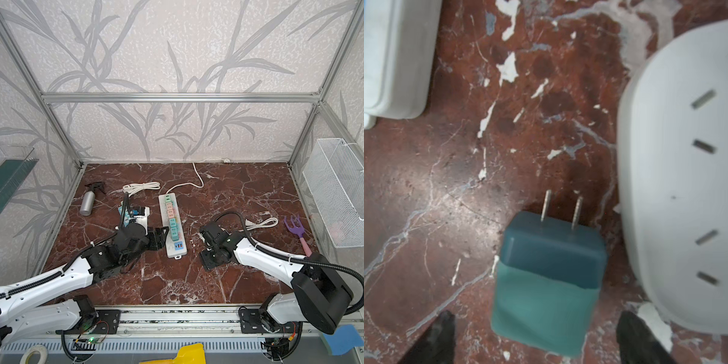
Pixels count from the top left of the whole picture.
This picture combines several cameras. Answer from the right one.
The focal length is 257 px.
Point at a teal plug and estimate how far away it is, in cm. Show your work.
Location: (549, 282)
Edge pixels: (499, 256), (601, 287)
Size in pixels = √((601 - 499)² + (287 - 256)²) = 107 px
Actual size ≈ 4.1 cm
Distance = focal length · actual size / size in pixels = 257 · 4.1 / 107 = 9.8 cm
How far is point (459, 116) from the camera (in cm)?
12.2
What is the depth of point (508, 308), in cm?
10.5
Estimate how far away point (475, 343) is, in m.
0.140
